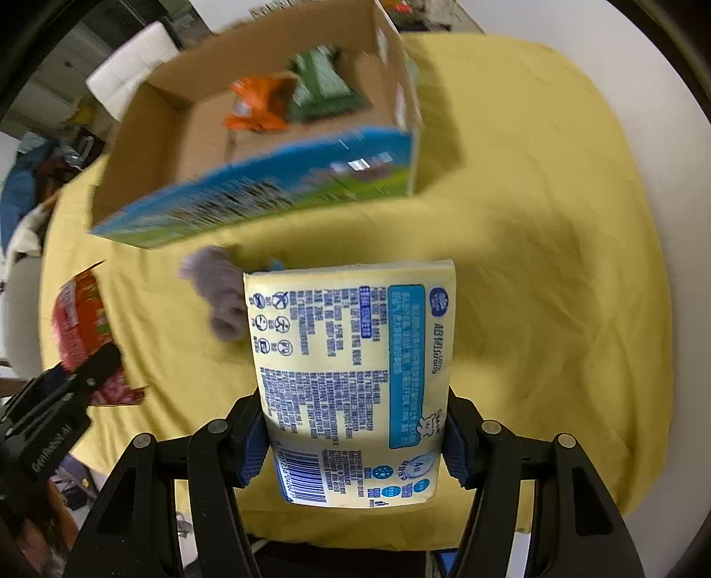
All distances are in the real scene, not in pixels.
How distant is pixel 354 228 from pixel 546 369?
0.217 meters

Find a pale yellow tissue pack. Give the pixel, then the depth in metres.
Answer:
(350, 378), 0.079 metres

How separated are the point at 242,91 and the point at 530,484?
0.536 metres

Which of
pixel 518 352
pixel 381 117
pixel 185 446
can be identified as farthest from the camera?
pixel 381 117

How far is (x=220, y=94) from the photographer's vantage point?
0.272m

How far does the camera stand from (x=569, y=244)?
0.628 feet

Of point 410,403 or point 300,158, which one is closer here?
point 410,403

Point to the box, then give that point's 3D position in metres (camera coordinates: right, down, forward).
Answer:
(266,195), at (-0.068, -0.083, 0.198)

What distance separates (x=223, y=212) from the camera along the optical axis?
21.6cm

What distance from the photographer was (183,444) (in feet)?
0.218

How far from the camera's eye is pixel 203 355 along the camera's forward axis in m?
0.253

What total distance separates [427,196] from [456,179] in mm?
33

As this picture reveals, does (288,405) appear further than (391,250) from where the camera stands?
No

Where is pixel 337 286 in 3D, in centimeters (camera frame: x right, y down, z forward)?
(-0.4, -0.4, 7.7)

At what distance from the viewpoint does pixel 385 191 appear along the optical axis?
0.709 feet

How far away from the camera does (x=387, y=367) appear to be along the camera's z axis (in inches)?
3.10

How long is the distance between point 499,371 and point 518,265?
0.093 meters

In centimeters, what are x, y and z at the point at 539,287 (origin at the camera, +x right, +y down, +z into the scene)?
(16.4, -1.2, 20.0)

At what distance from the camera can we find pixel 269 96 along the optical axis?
9.15 inches

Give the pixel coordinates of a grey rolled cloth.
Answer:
[218, 293]
